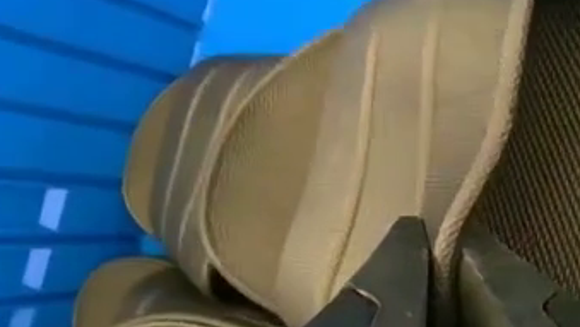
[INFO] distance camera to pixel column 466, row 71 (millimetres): 103
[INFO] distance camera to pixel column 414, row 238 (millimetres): 92
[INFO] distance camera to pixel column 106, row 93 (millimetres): 293
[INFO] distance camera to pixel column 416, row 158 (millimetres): 113
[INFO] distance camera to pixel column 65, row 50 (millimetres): 273
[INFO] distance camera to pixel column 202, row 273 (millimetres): 204
